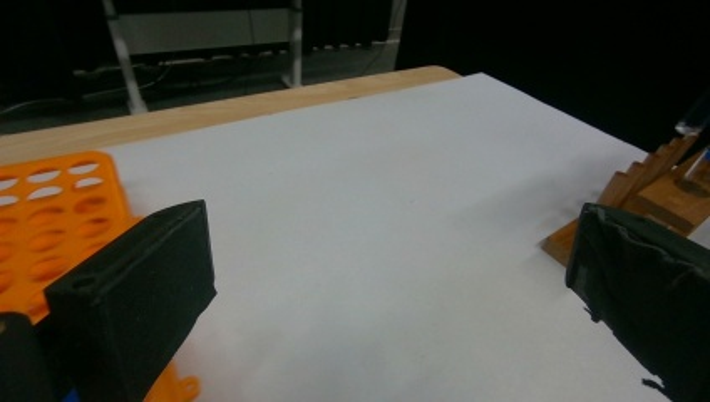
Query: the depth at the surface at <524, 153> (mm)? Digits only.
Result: 440
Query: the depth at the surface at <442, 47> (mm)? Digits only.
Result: 1330
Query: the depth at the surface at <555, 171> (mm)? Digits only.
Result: 414
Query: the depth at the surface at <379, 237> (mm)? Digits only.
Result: 302
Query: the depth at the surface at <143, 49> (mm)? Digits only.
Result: 1485
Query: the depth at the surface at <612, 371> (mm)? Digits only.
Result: 234
